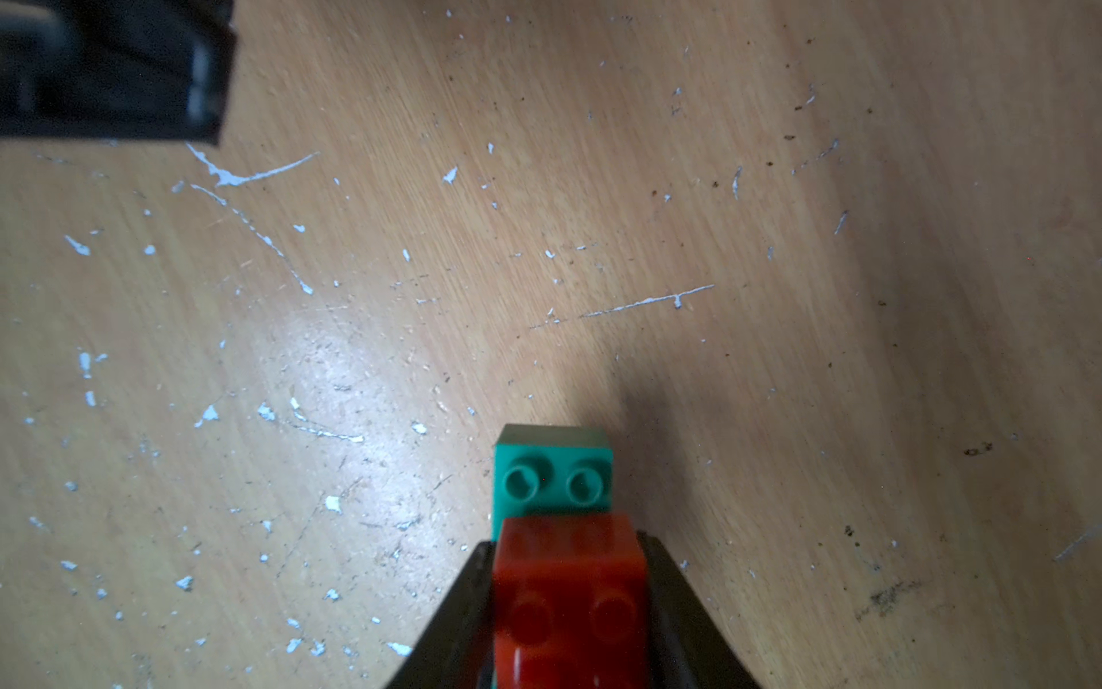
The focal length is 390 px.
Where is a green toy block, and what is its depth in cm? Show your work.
Pixel: (553, 463)
Edge pixels: (494, 481), (611, 487)
Size in pixels = sqrt((611 - 494)^2 + (487 - 481)^2) = 117 px
Physical size ≈ 2.9 cm
Distance from the camera = focal length * physical size / size in pixels = 390 * 2.9 / 117 = 9.7 cm
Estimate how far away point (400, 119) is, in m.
0.167
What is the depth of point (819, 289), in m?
0.172
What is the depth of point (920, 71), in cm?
16.6
